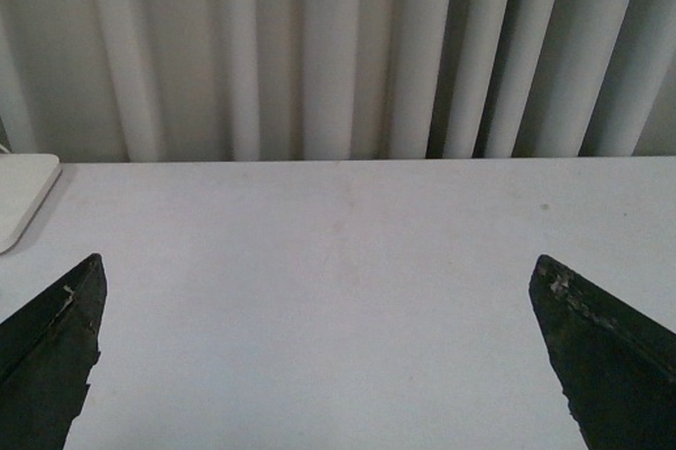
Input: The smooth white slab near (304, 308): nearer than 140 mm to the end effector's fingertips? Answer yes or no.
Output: no
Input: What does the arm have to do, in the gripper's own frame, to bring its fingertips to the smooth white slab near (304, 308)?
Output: right 22 mm, down 242 mm and forward 216 mm
